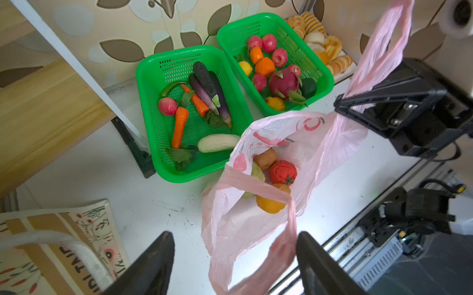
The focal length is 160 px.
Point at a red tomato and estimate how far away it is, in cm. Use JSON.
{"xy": [282, 172], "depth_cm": 43.0}
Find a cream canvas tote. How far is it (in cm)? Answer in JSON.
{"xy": [64, 242], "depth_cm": 23.4}
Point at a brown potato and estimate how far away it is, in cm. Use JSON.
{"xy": [266, 158], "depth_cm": 44.2}
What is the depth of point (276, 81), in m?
0.514
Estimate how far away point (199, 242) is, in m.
0.416
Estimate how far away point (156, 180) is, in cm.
45.7
